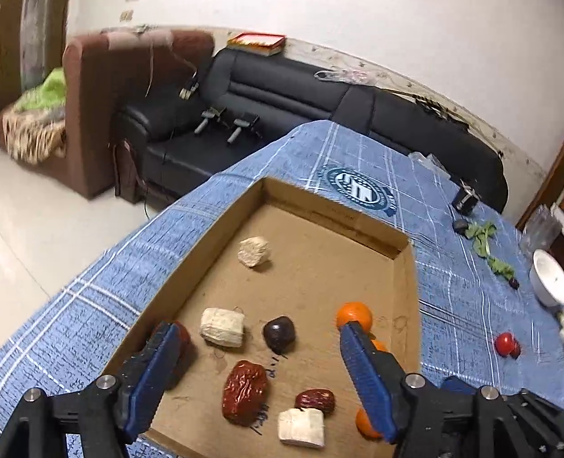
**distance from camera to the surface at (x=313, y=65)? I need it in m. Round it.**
About 1.37m from the camera.

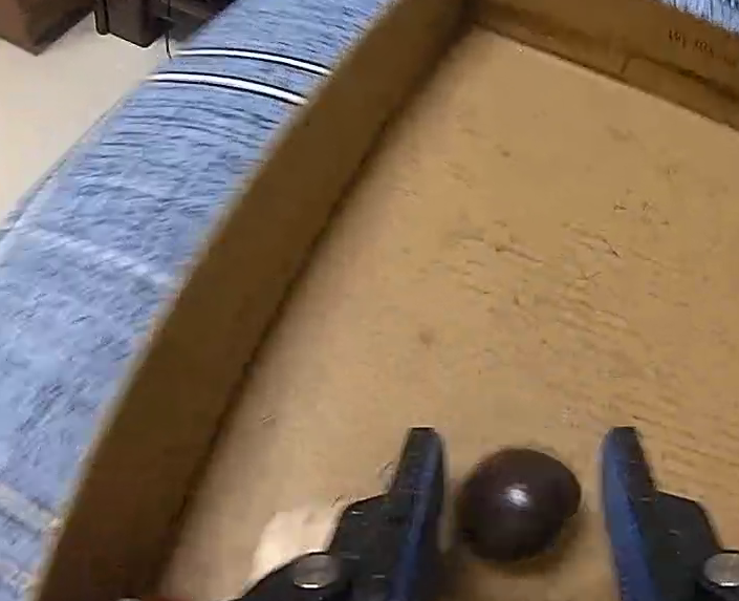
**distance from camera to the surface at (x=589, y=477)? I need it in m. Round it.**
About 0.14m from the camera.

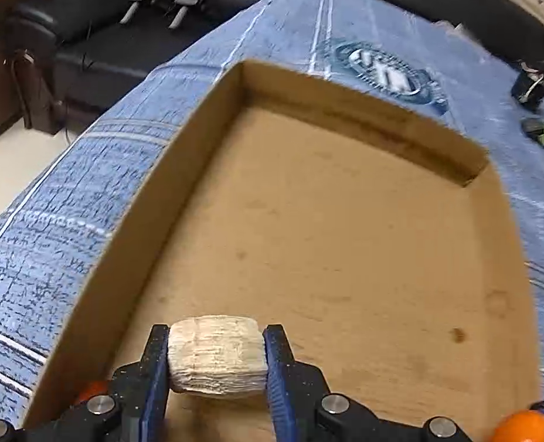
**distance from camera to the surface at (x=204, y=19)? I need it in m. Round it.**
About 1.14m from the camera.

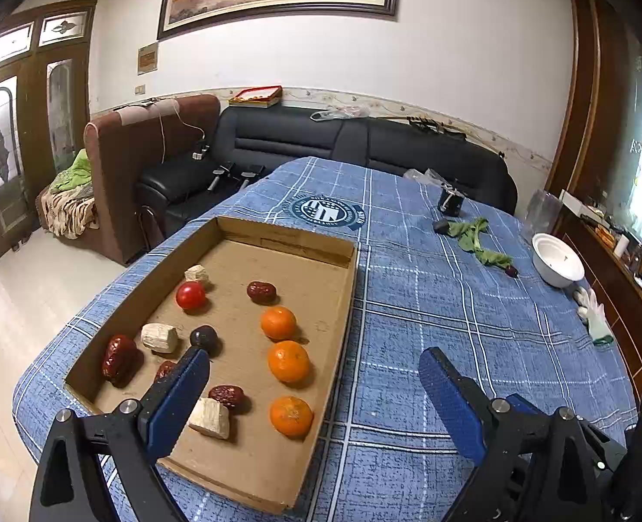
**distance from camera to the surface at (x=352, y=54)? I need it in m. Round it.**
About 1.25m from the camera.

